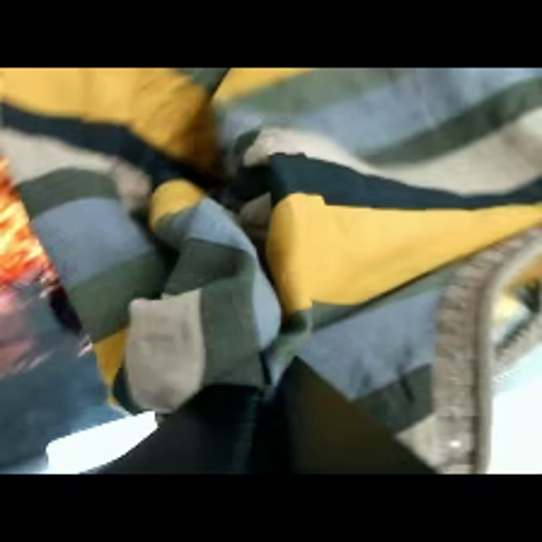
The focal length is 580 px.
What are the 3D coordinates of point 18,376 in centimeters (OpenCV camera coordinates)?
(-9.9, 4.1, 24.5)

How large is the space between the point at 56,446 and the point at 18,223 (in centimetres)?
10.0

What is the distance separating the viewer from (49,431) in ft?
0.847

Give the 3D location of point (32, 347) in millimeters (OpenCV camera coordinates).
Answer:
(-92, 28, 244)

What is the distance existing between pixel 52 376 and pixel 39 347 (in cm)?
1.5

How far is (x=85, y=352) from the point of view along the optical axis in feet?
0.830

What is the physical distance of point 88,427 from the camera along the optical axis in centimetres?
26.5

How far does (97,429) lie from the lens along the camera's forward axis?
0.263 metres

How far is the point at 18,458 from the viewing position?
0.832ft

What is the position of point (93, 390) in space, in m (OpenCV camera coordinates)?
(-0.072, 0.050, 0.261)

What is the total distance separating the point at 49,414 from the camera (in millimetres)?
256

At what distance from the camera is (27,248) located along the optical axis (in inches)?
9.05

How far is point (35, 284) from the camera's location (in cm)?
23.5

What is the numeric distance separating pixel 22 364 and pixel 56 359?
0.014 metres

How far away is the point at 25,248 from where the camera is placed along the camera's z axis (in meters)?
0.229
